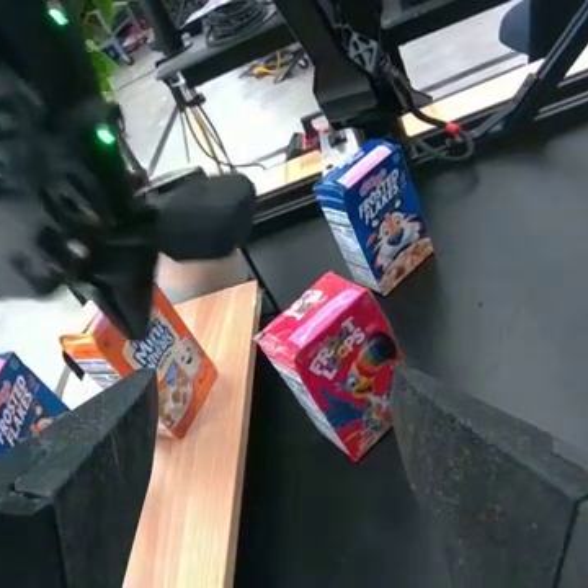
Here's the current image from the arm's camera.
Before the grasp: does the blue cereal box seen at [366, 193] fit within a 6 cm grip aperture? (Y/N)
N
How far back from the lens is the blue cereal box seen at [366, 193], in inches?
Somewhere near 17.7 in.
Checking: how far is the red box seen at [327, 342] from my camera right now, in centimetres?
Its depth is about 33.8 cm.
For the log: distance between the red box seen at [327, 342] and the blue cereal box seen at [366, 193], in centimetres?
My estimate is 17.1 cm.
